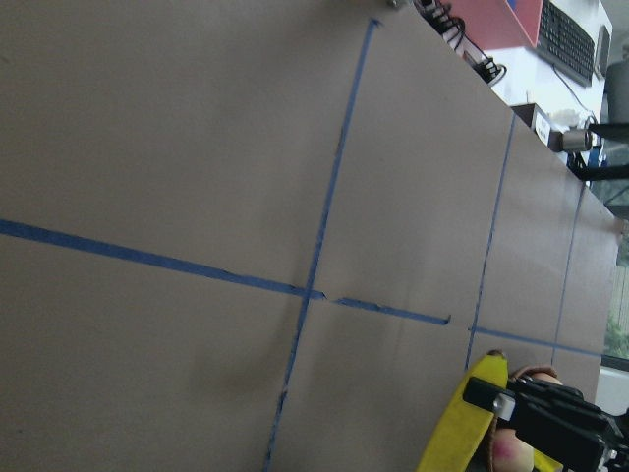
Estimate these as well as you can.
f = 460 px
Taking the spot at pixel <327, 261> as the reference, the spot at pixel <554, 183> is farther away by 0.46 m.
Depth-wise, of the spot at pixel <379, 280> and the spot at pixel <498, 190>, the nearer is the spot at pixel <379, 280>.
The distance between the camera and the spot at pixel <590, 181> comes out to 1.20 m.
